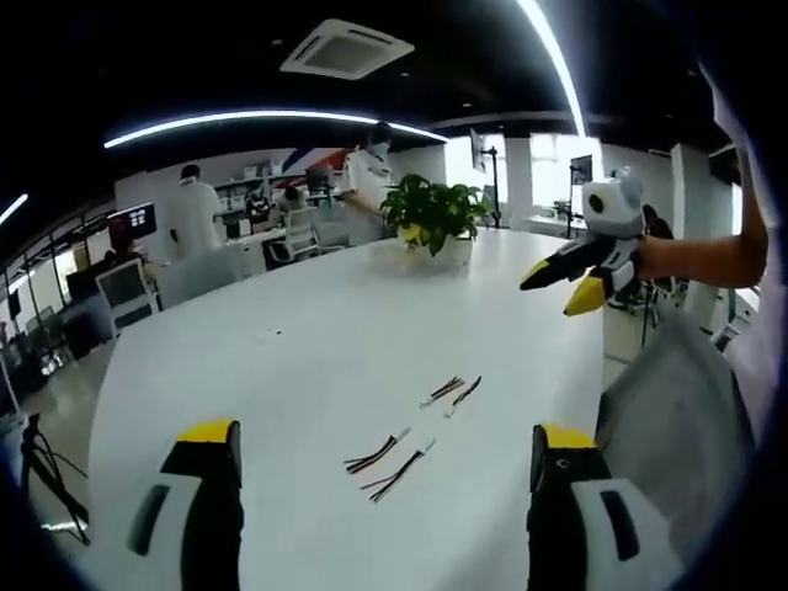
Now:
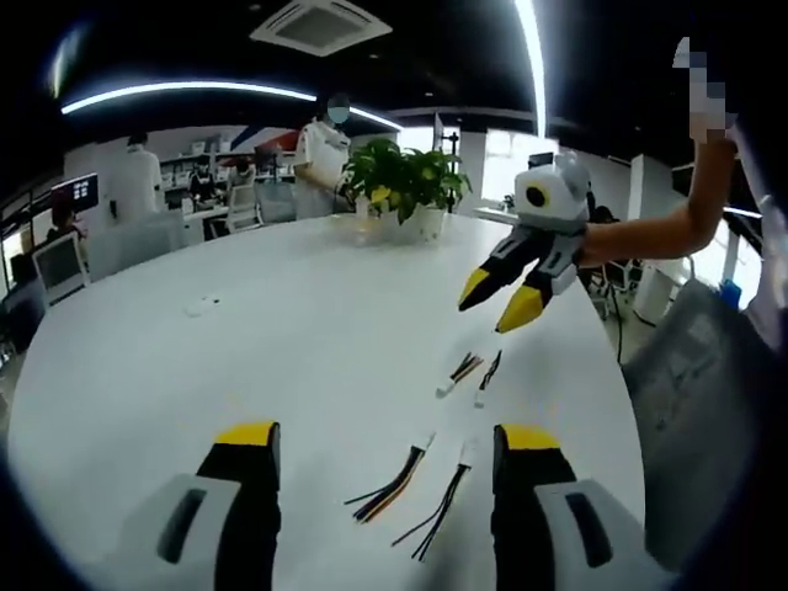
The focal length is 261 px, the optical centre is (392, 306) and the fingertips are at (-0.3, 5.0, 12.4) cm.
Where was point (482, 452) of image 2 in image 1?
[436, 447]
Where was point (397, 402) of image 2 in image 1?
[391, 408]
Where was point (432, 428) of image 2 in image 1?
[409, 428]
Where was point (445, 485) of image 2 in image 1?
[403, 463]
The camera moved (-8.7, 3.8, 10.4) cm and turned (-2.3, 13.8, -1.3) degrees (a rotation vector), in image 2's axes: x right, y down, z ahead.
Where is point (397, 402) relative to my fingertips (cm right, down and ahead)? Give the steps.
In image 1: (391, 408)
Lens distortion: small
Corrected for the turn = (391, 408) rotated by (2.3, -13.8, 1.3) degrees = (325, 398)
Disparity in x = 325 - 397 = -72 px
Pixels from centre = 325 - 392 = -67 px
Depth = (focal length * move right - pixels from centre * move ahead) / disparity = (261 * (-8.7) - (-67) * 10.4) / (-72) = (-2270.7 - (-696.8)) / (-72) = -1573.9 / (-72) = 21.9 cm
Right of the camera: about 0.4 cm
Down from the camera: about 8.4 cm
From the fingertips = (right, down, depth) - fingertips = (0.4, 8.4, 21.9) - (-0.3, 5.0, 12.4) = (0.7, 3.4, 9.5) cm
Would the fingertips close on that exact spot? no
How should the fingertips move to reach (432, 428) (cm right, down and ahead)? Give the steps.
In image 1: (409, 428)
Lens distortion: small
Corrected for the turn = (409, 428) rotated by (2.3, -13.8, 1.3) degrees = (343, 417)
Disparity in x = 343 - 432 = -89 px
Pixels from centre = 343 - 392 = -49 px
Depth = (focal length * move right - pixels from centre * move ahead) / disparity = (261 * (-8.7) - (-49) * 10.4) / (-89) = (-2270.7 - (-509.6)) / (-89) = -1761.1 / (-89) = 19.8 cm
Right of the camera: about 3.3 cm
Down from the camera: about 10.2 cm
From the fingertips = (right, down, depth) - fingertips = (3.3, 10.2, 19.8) - (-0.3, 5.0, 12.4) = (3.6, 5.2, 7.4) cm
Would the fingertips close on that exact spot? no
